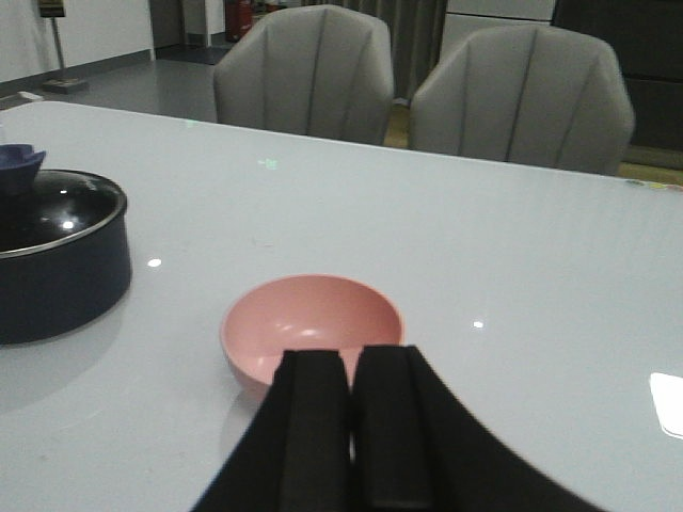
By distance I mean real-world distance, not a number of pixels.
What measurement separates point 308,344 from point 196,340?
9.9 cm

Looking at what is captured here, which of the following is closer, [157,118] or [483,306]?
[483,306]

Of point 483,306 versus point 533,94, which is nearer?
point 483,306

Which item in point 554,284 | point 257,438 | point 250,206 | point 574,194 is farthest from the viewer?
point 574,194

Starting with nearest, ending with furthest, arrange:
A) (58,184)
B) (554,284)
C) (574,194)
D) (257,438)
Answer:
(257,438) → (58,184) → (554,284) → (574,194)

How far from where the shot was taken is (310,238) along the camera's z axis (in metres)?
0.621

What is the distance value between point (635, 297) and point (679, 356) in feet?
0.294

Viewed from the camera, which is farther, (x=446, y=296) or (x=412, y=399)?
(x=446, y=296)

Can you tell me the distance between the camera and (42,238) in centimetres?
41.4

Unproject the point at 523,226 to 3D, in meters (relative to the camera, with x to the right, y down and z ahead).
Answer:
(0.236, -0.022, 0.673)

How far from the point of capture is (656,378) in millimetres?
437

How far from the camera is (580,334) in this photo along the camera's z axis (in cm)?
48.4

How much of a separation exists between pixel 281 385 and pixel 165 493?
276 millimetres

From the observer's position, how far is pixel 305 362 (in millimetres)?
107

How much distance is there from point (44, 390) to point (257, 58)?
113.8 cm

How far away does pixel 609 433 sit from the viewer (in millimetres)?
383

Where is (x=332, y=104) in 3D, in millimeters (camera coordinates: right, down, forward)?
(-15, -365, 1374)

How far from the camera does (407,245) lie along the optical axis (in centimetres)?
61.5

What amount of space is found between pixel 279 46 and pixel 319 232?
901 mm

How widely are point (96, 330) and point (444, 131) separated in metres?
0.966

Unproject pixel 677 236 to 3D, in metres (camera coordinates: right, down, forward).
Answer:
(0.425, -0.010, 0.666)

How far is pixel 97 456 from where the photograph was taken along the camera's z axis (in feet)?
1.139

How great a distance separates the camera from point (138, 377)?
1.349 ft
